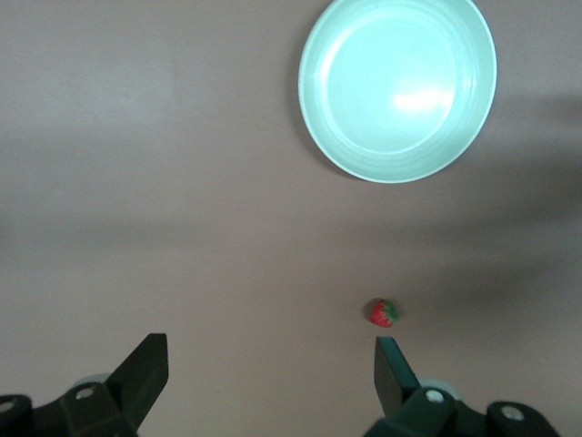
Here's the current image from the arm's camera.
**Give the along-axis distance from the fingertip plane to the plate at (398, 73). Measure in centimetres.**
22.2 cm or so.

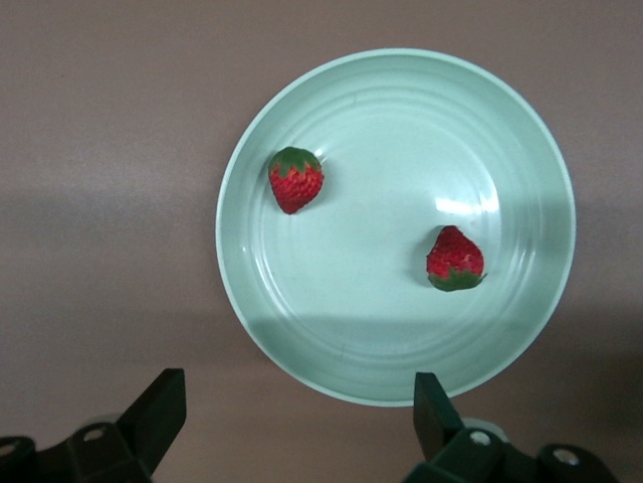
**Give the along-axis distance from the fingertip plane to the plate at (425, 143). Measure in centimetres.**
7.5 cm or so.

